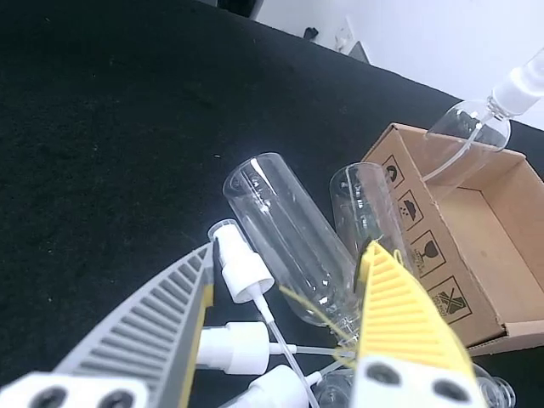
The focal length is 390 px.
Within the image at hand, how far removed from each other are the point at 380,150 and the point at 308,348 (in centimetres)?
15.9

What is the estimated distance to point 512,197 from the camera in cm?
34.0

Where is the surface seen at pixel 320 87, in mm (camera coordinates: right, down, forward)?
(55, -103, 361)

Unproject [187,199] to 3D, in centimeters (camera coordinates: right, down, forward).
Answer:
(-4.4, 0.1, 22.5)

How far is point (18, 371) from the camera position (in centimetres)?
14.7

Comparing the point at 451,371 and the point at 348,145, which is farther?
the point at 348,145

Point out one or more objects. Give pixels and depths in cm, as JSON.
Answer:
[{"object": "box", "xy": [424, 255], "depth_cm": 25.3}]

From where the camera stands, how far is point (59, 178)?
0.201 metres

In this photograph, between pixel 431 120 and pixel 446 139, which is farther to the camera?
pixel 431 120

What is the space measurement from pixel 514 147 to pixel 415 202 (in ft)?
0.978

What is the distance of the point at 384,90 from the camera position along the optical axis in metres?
0.410

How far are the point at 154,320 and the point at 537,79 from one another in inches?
9.29

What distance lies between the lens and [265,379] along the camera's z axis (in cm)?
16.9

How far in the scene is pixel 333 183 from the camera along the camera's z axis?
0.874 feet

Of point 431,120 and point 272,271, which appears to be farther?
point 431,120

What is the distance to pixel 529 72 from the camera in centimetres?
21.6

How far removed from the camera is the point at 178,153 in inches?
9.56

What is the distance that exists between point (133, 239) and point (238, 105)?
0.142 metres
